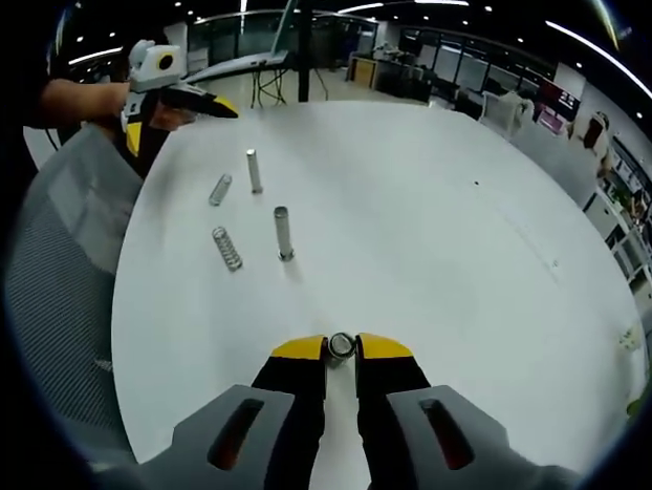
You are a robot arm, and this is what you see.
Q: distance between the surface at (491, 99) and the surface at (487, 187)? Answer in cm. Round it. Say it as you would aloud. two hundred twenty-seven centimetres
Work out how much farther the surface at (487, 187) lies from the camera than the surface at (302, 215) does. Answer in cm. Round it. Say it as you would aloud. nine centimetres
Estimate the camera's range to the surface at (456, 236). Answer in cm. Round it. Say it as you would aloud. twenty-five centimetres
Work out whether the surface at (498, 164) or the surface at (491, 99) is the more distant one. the surface at (491, 99)
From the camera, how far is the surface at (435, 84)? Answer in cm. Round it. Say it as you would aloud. three hundred seventy-one centimetres
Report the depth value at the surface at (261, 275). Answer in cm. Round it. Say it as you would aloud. twenty centimetres
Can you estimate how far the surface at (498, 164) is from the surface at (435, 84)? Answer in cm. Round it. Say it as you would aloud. five hundred twenty-one centimetres
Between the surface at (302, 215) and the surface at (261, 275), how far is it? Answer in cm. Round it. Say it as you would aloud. nine centimetres
